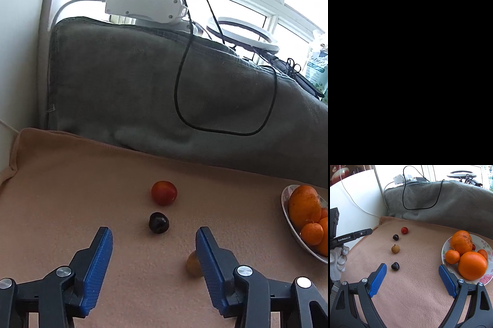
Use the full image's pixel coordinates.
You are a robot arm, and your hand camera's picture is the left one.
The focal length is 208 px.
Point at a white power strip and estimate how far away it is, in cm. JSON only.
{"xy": [144, 4], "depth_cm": 21.5}
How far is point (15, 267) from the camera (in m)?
0.156
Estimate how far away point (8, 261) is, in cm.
15.7
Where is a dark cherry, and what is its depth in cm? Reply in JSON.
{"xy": [159, 223], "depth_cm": 22.7}
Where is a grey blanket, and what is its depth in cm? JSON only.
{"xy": [124, 88], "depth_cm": 27.1}
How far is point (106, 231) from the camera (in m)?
0.116
